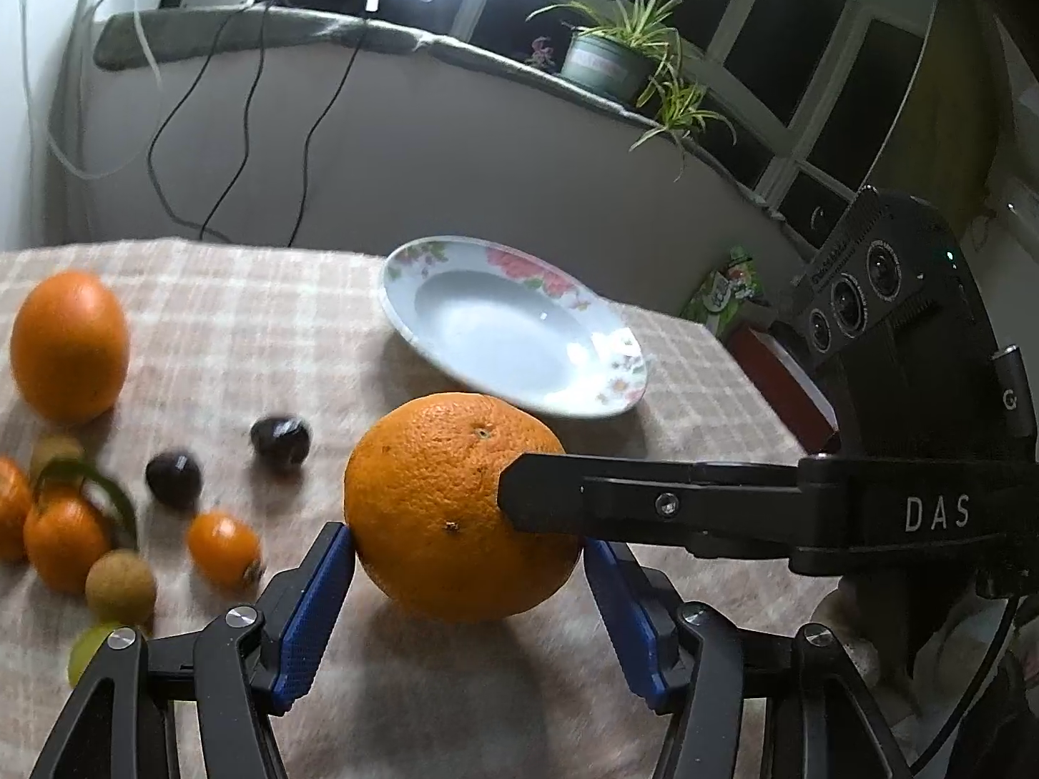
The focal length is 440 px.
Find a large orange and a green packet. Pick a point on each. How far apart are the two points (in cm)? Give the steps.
Large orange: at (436, 544), depth ~ 10.3 cm
Green packet: at (726, 289), depth ~ 79.0 cm
Gap across the image ~ 62.6 cm
Depth gap = 79.0 - 10.3 = 68.7 cm
Distance = sqrt(gap across the image**2 + depth gap**2) = sqrt(62.6**2 + 68.7**2) = 92.9 cm
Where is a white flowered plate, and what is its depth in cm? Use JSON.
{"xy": [508, 324], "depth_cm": 30.1}
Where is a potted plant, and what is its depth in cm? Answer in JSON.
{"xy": [615, 56], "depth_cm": 48.7}
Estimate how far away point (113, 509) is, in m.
0.12
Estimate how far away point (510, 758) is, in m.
0.12
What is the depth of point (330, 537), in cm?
10.6
